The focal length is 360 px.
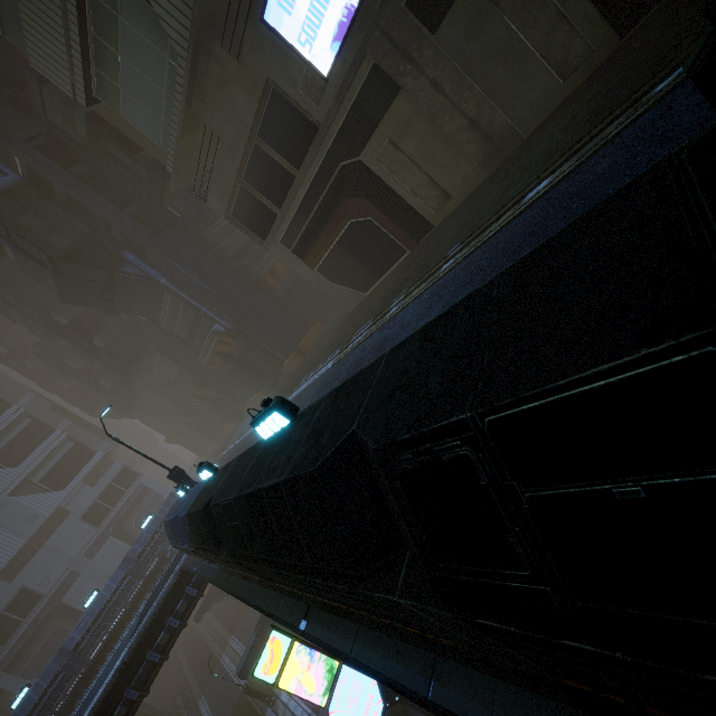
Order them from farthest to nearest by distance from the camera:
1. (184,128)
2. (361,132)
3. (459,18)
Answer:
1. (184,128)
2. (361,132)
3. (459,18)

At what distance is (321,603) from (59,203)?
3188cm

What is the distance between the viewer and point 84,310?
34562 mm

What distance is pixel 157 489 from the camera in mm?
52281

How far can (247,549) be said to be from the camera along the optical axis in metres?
5.57

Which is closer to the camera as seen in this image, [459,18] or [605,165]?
[605,165]

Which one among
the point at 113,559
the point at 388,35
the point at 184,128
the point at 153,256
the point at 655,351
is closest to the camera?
the point at 655,351

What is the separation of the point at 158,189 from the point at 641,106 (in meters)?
27.1

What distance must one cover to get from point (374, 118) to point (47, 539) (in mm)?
62151

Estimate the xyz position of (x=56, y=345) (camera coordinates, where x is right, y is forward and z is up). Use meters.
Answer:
(-35.42, 42.06, 1.51)

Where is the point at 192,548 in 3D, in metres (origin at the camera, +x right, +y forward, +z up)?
(-4.86, 10.55, -5.62)

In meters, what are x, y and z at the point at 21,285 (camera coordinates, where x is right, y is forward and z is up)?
(-30.75, 32.75, 6.60)

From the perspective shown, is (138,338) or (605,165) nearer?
(605,165)

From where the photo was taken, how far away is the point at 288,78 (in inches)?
546

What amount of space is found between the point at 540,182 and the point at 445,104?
6036 millimetres

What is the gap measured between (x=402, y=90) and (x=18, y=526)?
200 feet

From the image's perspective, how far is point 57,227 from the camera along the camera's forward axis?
80.1 feet

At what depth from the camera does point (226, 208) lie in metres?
19.8

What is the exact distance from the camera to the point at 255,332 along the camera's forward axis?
27.8m

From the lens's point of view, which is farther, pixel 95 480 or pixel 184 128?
pixel 95 480

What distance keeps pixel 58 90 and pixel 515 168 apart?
94.3 ft

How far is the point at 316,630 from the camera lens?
18.0 feet

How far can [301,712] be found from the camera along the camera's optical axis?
22438 millimetres
